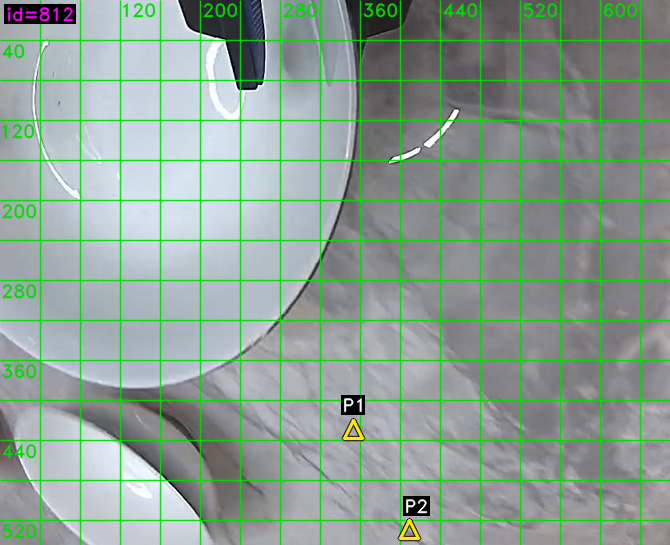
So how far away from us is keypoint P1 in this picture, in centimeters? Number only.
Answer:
23.1
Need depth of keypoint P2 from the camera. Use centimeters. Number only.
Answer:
25.0
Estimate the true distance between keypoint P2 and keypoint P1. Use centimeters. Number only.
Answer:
8.0
